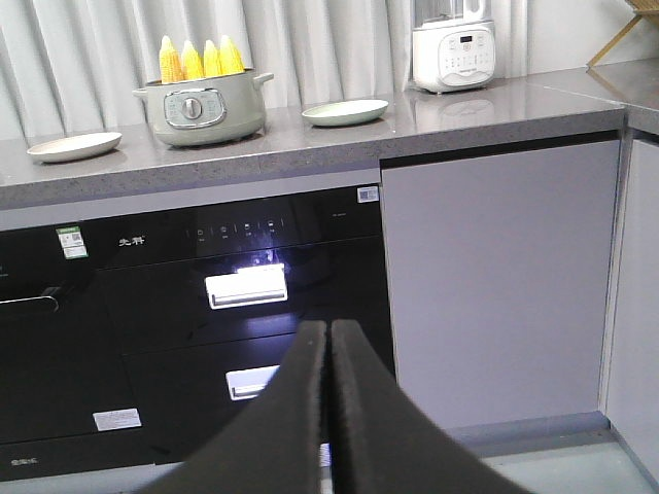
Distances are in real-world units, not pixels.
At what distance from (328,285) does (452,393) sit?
40.7 centimetres

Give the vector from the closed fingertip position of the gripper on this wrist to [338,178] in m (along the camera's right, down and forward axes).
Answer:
(0.020, -0.134, 0.871)

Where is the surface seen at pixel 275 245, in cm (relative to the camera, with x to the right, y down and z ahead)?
(-10.7, 2.8, 104.2)

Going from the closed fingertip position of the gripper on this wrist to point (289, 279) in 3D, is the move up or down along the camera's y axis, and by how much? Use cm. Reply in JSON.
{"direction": "down", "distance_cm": 7.0}

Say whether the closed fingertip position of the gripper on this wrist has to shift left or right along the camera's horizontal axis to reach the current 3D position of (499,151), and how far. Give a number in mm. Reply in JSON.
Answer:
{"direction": "right", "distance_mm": 327}

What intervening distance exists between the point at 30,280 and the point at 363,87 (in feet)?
3.366

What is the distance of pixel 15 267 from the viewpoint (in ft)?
3.396

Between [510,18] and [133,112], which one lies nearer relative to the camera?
[510,18]

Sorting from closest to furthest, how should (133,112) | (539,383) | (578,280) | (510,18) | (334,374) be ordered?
(334,374) → (578,280) → (539,383) → (510,18) → (133,112)

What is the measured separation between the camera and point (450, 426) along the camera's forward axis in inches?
48.70

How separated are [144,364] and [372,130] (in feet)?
2.332

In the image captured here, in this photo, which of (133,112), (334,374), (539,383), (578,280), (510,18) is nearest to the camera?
(334,374)

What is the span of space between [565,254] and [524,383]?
0.332 metres

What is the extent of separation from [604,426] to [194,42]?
4.861 ft

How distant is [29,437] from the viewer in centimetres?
119.3

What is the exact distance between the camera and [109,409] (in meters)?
1.176

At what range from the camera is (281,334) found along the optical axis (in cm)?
112.3

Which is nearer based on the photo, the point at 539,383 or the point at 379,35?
the point at 539,383

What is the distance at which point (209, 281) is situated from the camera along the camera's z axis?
1067 mm

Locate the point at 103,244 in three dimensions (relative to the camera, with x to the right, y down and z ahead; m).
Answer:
(-0.448, 0.025, 1.026)

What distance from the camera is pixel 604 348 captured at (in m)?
1.146

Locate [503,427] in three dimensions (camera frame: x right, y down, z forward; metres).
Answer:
(0.424, 0.475, 1.250)

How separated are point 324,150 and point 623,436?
2.971ft

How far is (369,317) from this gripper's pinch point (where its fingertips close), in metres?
1.010

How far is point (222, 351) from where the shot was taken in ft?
3.716

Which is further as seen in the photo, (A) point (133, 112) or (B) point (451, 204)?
(A) point (133, 112)

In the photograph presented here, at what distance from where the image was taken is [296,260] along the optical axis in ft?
3.466
